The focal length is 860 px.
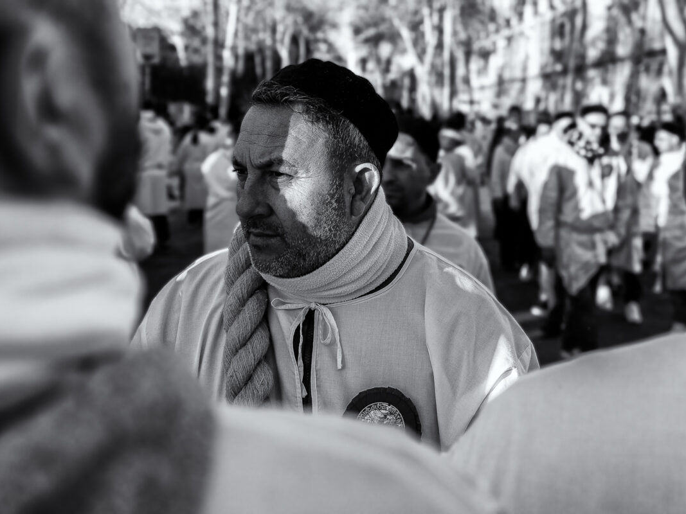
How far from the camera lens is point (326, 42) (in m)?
57.2

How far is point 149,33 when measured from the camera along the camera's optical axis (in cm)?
1503

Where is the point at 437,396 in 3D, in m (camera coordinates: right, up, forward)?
(0.26, -0.38, 2.33)

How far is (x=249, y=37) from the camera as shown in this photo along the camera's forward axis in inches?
1922

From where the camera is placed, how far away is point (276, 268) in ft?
7.95

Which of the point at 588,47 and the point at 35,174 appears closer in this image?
the point at 35,174

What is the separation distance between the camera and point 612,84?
29555mm

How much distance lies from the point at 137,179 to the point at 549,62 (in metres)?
43.0

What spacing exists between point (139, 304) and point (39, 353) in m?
0.29

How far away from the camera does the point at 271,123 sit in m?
2.47

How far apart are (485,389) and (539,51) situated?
147 ft

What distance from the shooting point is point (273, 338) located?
2.49 metres

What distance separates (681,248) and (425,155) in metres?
4.21

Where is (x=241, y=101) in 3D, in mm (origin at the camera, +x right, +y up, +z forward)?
(-3470, 5302, 29355)

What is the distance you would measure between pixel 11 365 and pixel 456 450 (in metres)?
0.79

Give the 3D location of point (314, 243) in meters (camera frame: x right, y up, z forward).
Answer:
(-0.08, 0.04, 2.46)

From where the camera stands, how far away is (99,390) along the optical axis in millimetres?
701

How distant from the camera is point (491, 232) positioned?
15.7 metres

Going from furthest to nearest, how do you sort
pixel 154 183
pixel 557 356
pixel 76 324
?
pixel 154 183 → pixel 557 356 → pixel 76 324

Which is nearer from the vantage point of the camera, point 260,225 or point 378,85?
point 260,225

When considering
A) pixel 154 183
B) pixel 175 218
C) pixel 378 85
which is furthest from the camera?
pixel 378 85

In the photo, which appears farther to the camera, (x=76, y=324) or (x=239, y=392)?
(x=239, y=392)

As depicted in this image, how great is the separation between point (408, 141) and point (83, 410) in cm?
408
